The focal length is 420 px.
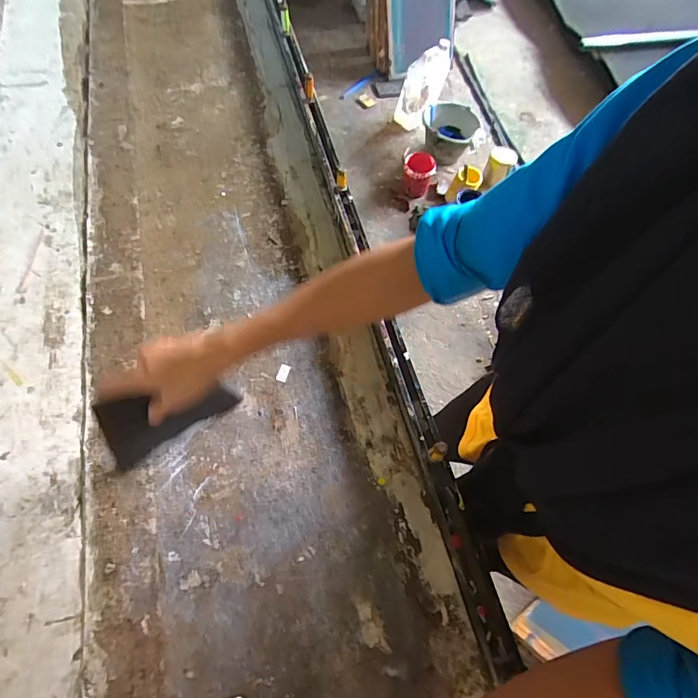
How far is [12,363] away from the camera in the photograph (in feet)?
1.730

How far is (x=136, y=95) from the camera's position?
2.541 ft

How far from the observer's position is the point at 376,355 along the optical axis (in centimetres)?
55.7

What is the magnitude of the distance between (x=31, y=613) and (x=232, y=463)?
22.9cm

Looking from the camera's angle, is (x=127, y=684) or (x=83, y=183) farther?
(x=83, y=183)

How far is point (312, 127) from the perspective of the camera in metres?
0.712

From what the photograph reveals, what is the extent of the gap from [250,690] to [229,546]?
12.6cm

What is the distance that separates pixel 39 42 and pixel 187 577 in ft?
3.340

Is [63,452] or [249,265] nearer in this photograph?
[63,452]

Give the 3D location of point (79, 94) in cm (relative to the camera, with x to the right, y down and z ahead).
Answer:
(-48.9, -46.2, 76.7)

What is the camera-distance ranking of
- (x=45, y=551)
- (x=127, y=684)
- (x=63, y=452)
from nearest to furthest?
(x=127, y=684) < (x=45, y=551) < (x=63, y=452)

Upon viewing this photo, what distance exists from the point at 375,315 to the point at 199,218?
1.302 feet

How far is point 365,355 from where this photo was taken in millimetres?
557

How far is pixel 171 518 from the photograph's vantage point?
0.457 m

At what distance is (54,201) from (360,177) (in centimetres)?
138.5

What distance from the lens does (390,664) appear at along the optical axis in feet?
1.337

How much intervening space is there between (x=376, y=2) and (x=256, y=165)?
2228mm

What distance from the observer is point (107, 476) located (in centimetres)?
47.1

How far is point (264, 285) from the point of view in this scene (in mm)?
601

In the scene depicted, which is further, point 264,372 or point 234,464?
point 264,372

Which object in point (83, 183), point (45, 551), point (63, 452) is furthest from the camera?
point (83, 183)

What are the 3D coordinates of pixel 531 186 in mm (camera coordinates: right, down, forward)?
(130, -116, 302)

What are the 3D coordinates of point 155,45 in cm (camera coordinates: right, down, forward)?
(-38.4, -60.3, 84.2)
